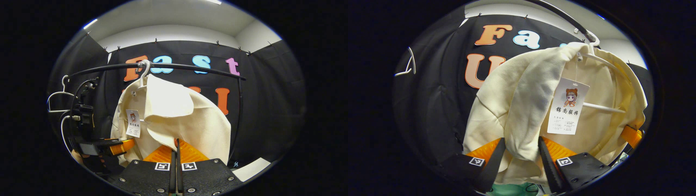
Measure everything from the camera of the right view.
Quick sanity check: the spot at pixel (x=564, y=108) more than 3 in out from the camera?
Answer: Yes
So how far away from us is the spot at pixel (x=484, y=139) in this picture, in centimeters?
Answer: 13.5 cm
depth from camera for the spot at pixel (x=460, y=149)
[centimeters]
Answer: 71.2 cm
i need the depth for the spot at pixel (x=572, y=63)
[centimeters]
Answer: 11.5 cm
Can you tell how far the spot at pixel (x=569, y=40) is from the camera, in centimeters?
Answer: 65.7 cm
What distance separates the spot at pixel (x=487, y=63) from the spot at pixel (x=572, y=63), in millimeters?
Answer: 631 mm
